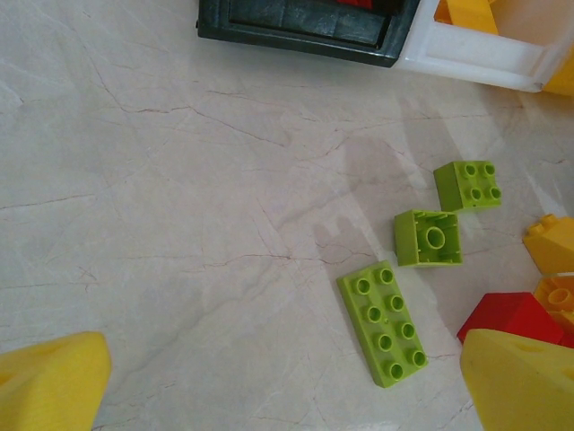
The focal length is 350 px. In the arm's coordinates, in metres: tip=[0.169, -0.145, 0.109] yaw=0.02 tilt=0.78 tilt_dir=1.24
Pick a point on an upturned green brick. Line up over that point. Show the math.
Upturned green brick: at (428, 238)
Spot straight below the gripper: (224, 333)
Offset right in the picture ≈ 0.118 m
Offset up in the picture ≈ 0.052 m
Picture right, in the arm's axes = (cos(yaw), sin(yaw)) = (cos(0.02), sin(0.02)) = (1.000, 0.020)
Picture up, in the arm's axes = (-sin(yaw), cos(yaw)) = (-0.020, 1.000)
Move = offset right * picture right + offset up * picture up = 0.118 * (1.000, 0.020) + 0.052 * (-0.020, 1.000) = (0.117, 0.054) m
Target = tip + move = (0.169, -0.145) + (0.117, 0.054) = (0.286, -0.091) m
Length of the move = sqrt(0.117^2 + 0.054^2) = 0.129 m
Lined up to begin with (within 0.02 m)? 0.129 >= 0.02, so no
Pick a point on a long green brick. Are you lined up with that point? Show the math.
Long green brick: at (384, 323)
Spot straight below the gripper: (224, 333)
Offset right in the picture ≈ 0.087 m
Offset up in the picture ≈ 0.003 m
Picture right, in the arm's axes = (cos(yaw), sin(yaw)) = (cos(0.02), sin(0.02)) = (1.000, 0.020)
Picture up, in the arm's axes = (-sin(yaw), cos(yaw)) = (-0.020, 1.000)
Move = offset right * picture right + offset up * picture up = 0.087 * (1.000, 0.020) + 0.003 * (-0.020, 1.000) = (0.087, 0.005) m
Target = tip + move = (0.169, -0.145) + (0.087, 0.005) = (0.256, -0.140) m
Length of the move = sqrt(0.087^2 + 0.005^2) = 0.087 m
Lined up (within 0.02 m)? 0.087 >= 0.02, so no
